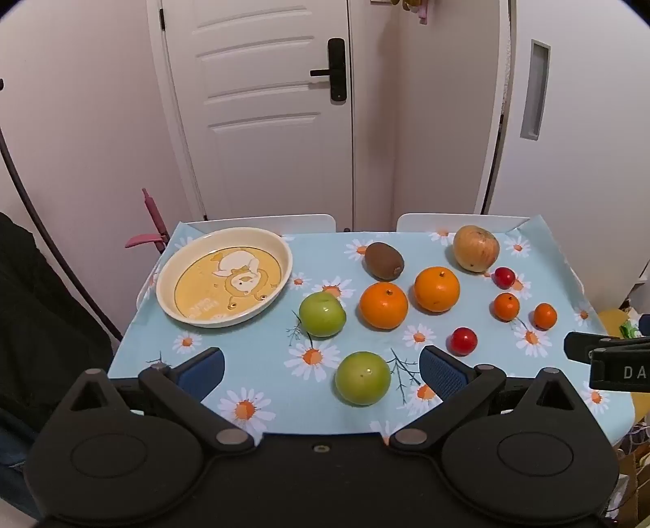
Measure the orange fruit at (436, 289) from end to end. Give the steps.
Physical size ~ 5.6 cm
Edges: (436, 267), (436, 312)
Apparent size = 312 - 267 = 45 px
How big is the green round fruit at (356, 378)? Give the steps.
Physical size ~ 5.2 cm
Edges: (335, 378), (390, 378)
Apparent size = 390 - 335 = 55 px
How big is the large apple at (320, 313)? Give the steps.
Physical size ~ 5.1 cm
Edges: (308, 295), (333, 334)
Apparent size = sqrt((333 - 308)**2 + (334 - 295)**2) = 46 px
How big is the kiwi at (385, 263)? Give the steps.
Physical size ~ 5.9 cm
Edges: (366, 250), (400, 273)
Apparent size = sqrt((400 - 366)**2 + (273 - 250)**2) = 41 px
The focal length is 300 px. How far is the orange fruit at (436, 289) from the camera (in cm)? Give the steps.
Depth = focal length * physical size / apparent size = 300 * 5.6 / 45 = 37.3 cm
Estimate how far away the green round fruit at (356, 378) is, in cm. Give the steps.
Depth = focal length * physical size / apparent size = 300 * 5.2 / 55 = 28.4 cm
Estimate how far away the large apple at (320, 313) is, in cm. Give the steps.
Depth = focal length * physical size / apparent size = 300 * 5.1 / 46 = 33.3 cm
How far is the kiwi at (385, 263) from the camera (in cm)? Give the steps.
Depth = focal length * physical size / apparent size = 300 * 5.9 / 41 = 43.2 cm
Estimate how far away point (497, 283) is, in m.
0.40
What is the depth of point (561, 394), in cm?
6.9
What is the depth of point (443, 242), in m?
0.47
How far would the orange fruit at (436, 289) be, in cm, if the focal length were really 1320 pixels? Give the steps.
Depth = focal length * physical size / apparent size = 1320 * 5.6 / 45 = 164.3 cm
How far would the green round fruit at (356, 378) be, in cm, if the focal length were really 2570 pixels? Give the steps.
Depth = focal length * physical size / apparent size = 2570 * 5.2 / 55 = 243.0 cm
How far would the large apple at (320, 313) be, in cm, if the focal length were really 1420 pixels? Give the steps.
Depth = focal length * physical size / apparent size = 1420 * 5.1 / 46 = 157.4 cm
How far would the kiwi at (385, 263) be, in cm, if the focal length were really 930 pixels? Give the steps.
Depth = focal length * physical size / apparent size = 930 * 5.9 / 41 = 133.8 cm
